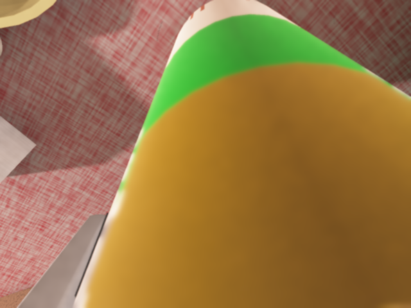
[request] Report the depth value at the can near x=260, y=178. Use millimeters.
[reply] Roughly 18 millimeters from the viewpoint.
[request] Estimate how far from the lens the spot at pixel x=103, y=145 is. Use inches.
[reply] I'd say 6.3 inches.
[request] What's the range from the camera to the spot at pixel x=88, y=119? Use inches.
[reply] About 5.9 inches.
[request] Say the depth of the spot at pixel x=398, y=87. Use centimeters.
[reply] I'd say 14.0 centimeters.
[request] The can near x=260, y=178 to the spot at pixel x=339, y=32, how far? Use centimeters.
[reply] I get 13.4 centimeters.
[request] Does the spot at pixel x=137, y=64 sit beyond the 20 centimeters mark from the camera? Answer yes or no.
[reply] No.
